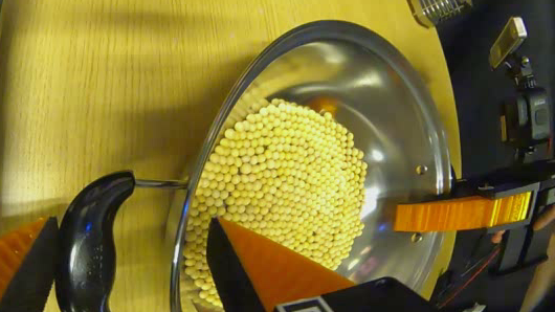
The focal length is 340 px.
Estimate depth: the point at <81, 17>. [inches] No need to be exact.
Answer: That's 6in.
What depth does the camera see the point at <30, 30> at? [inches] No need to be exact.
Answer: 5in from the camera.
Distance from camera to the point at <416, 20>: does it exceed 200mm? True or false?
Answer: true
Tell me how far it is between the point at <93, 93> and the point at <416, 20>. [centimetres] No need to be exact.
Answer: 51cm or so.
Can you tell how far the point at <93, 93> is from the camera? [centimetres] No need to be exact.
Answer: Somewhere near 16cm.
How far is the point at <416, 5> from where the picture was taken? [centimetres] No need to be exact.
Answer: The point at <416, 5> sits about 47cm away.
